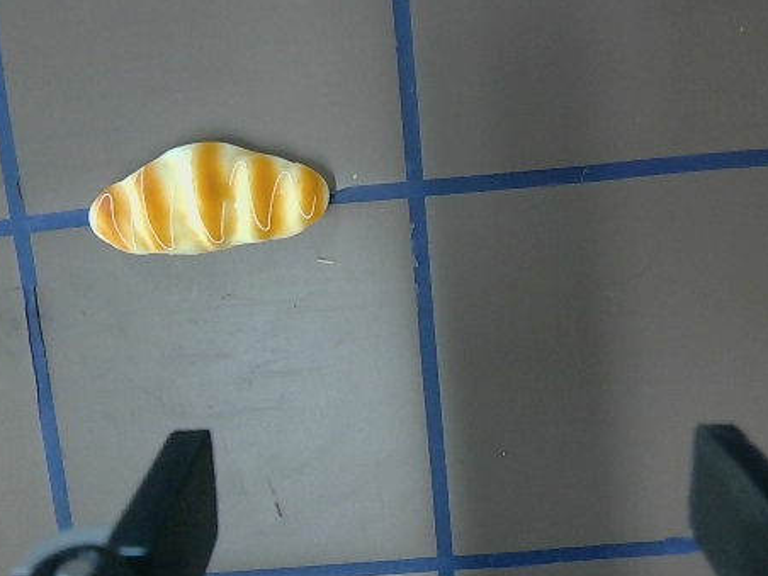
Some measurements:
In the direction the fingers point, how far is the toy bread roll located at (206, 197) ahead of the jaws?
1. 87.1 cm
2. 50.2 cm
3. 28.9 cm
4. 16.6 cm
3. 28.9 cm
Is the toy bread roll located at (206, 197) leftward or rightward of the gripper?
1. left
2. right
1. left
